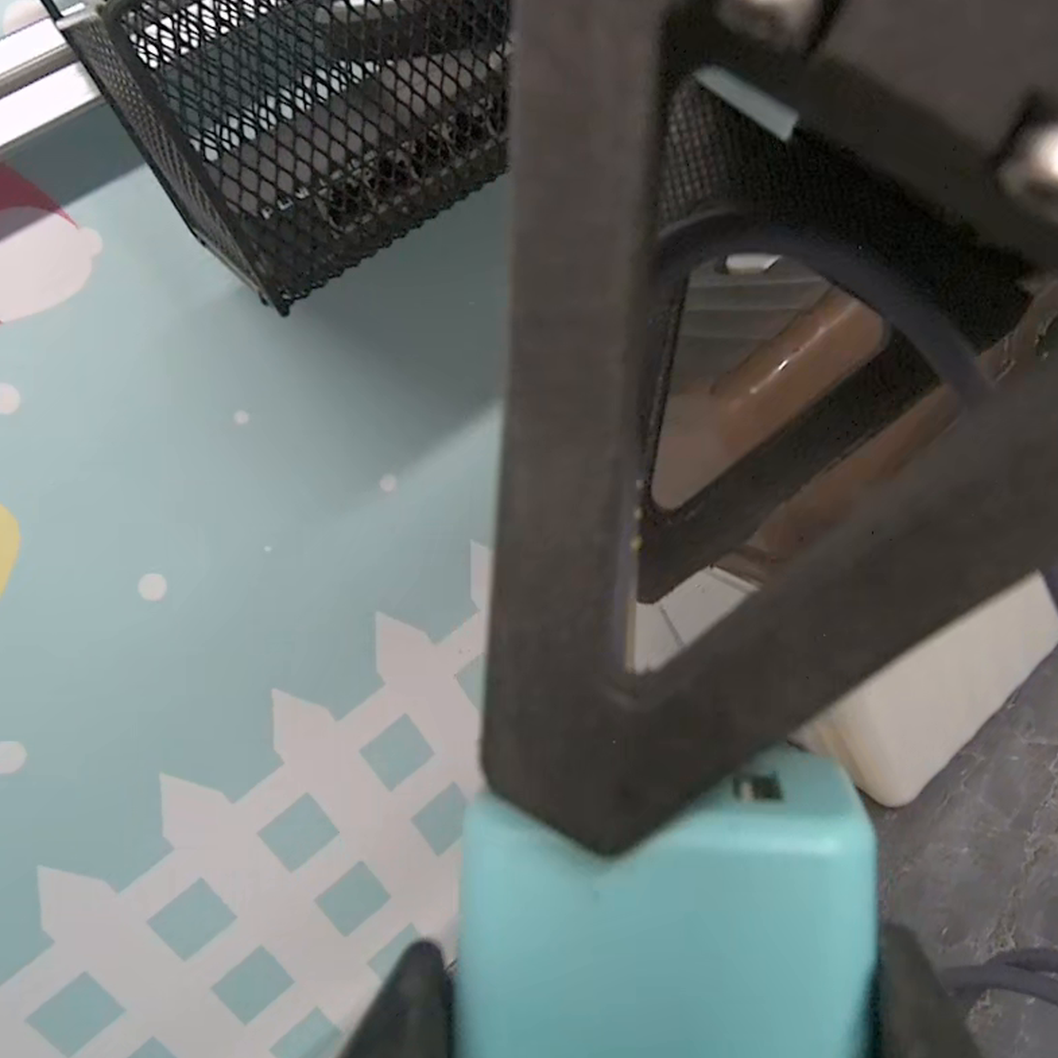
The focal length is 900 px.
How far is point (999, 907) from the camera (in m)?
0.372
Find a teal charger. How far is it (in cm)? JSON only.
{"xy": [658, 975], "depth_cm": 8.1}
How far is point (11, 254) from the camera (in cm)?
37.0
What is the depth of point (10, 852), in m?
0.406
